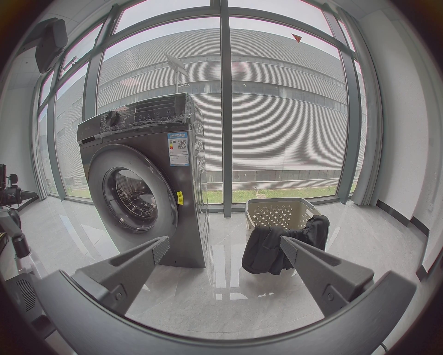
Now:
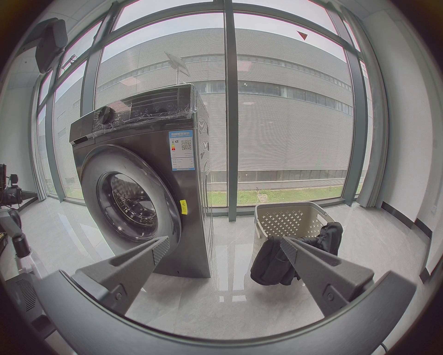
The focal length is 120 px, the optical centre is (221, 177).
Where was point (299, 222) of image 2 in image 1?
[290, 217]
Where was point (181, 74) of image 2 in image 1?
[180, 75]
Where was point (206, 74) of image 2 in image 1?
[202, 77]
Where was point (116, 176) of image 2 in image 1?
[120, 172]
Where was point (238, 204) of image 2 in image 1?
[234, 201]
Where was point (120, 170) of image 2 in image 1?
[126, 166]
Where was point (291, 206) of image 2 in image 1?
[281, 201]
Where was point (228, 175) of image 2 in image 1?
[223, 173]
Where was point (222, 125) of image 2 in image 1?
[219, 126]
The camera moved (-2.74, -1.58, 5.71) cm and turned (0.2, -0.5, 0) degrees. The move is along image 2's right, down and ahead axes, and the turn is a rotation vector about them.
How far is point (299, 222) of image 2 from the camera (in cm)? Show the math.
Same point in image 1: (290, 217)
Lens distortion: too large to triangulate
Depth by eye ≈ 61.7 cm
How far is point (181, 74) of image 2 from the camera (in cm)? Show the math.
Same point in image 1: (180, 75)
Lens distortion: too large to triangulate
Depth by eye ≈ 73.9 cm
